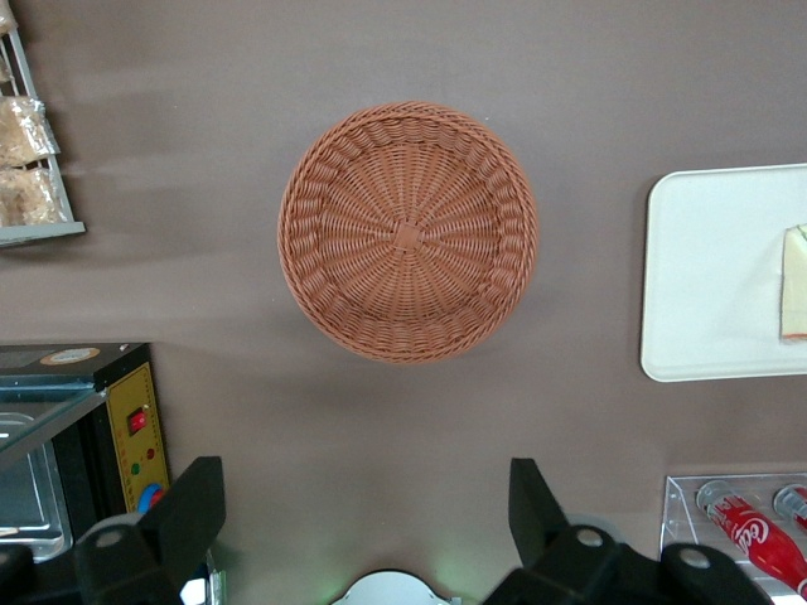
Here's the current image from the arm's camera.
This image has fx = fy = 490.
The depth at the tray located at column 719, row 223 is 59.5 cm.
The breadth of the basket is about 29.1 cm.
